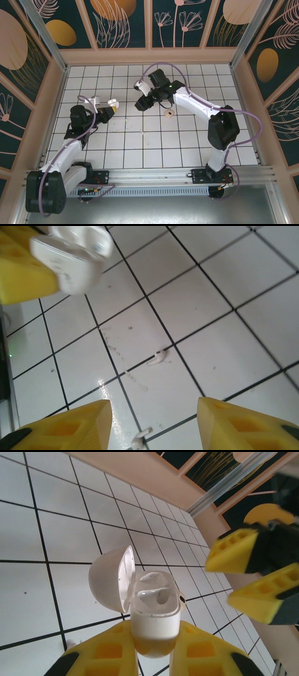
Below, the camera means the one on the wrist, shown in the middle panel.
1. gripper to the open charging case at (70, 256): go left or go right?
left
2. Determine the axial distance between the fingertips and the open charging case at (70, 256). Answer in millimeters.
59 mm
